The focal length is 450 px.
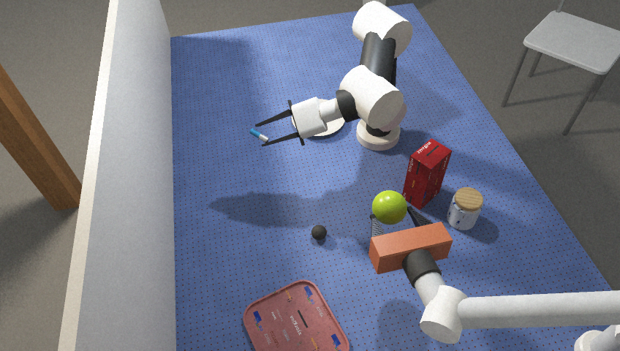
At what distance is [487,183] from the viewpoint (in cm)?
127.6

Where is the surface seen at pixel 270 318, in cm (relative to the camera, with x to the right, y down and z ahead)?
(-9.0, 33.0, 103.7)

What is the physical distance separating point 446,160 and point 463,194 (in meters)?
0.094

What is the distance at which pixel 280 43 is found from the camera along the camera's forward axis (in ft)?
5.724

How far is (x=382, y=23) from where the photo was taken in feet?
3.442

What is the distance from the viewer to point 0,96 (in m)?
1.790

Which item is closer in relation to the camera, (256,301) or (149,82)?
(256,301)

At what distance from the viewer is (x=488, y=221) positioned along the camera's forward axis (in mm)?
1194

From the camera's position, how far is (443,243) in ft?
2.821

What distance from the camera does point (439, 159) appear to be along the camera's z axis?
1110 millimetres

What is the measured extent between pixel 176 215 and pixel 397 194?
2.060ft

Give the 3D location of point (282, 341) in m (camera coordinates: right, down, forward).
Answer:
(-0.061, 0.371, 1.002)

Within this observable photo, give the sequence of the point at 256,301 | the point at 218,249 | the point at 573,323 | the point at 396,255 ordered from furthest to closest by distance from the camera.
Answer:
the point at 218,249 → the point at 256,301 → the point at 396,255 → the point at 573,323

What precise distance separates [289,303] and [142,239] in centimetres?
37.1

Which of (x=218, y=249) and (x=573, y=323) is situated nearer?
(x=573, y=323)

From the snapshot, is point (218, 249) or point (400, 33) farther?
point (218, 249)

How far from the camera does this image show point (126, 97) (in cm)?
96.3

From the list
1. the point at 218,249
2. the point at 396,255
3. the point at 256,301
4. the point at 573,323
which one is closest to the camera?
the point at 573,323

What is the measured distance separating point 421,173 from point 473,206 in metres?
0.148

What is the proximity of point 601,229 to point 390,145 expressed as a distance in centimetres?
147.6

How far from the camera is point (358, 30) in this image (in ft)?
3.612

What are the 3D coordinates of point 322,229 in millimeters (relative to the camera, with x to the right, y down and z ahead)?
(33, 137, 1149)

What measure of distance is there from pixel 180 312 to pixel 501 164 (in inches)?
38.17
